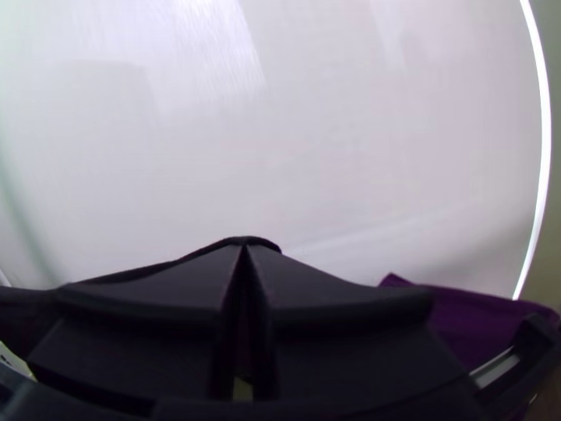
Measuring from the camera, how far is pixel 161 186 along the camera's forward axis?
0.42 meters

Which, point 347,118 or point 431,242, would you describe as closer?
point 347,118

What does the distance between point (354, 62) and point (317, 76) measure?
6.3cm

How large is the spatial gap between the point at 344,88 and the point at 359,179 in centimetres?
14.4

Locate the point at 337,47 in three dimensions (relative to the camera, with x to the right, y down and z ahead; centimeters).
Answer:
(9.0, -23.0, 33.1)

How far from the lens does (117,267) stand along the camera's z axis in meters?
0.51

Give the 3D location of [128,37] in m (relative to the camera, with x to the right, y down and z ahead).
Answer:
(-0.245, -0.282, 0.318)

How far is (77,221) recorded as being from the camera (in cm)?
47.1

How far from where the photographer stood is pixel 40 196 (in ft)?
1.48

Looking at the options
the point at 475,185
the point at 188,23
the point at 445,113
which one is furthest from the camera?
the point at 475,185

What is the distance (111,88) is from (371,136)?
0.44m

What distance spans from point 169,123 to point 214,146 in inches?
3.30

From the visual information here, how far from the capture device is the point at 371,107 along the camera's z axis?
369mm

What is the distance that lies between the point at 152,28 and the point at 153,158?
22.1cm

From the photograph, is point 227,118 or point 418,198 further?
point 418,198

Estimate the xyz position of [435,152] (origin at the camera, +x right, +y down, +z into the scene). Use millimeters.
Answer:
(271, -90, 400)

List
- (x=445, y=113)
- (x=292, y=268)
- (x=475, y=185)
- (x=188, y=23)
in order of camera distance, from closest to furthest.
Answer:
1. (x=292, y=268)
2. (x=188, y=23)
3. (x=445, y=113)
4. (x=475, y=185)

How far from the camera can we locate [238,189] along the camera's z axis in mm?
422

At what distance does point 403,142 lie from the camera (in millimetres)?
393

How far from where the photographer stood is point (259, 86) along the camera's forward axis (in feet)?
1.16

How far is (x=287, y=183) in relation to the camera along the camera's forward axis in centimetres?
41.8

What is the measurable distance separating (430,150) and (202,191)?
0.39m
